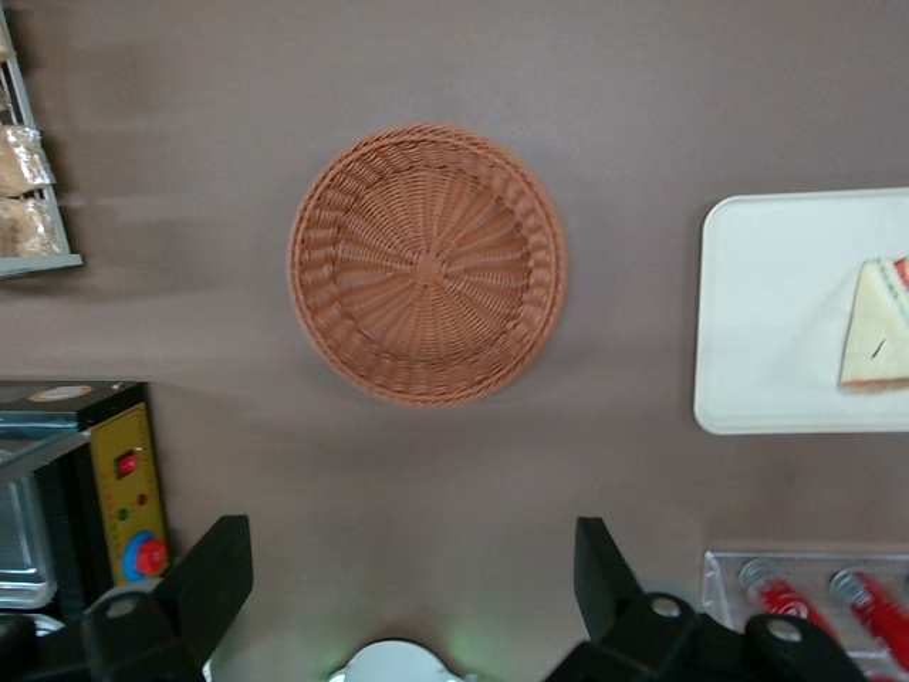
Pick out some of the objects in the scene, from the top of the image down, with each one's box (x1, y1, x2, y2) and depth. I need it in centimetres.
- brown wicker basket: [288, 124, 567, 406], 61.3 cm
- white rectangular tray: [695, 188, 909, 433], 59.6 cm
- plastic-wrapped bread: [0, 199, 61, 257], 60.4 cm
- black yellow toaster oven: [0, 381, 169, 622], 58.7 cm
- red soda can: [739, 558, 838, 639], 64.8 cm
- red soda can: [829, 568, 909, 671], 62.5 cm

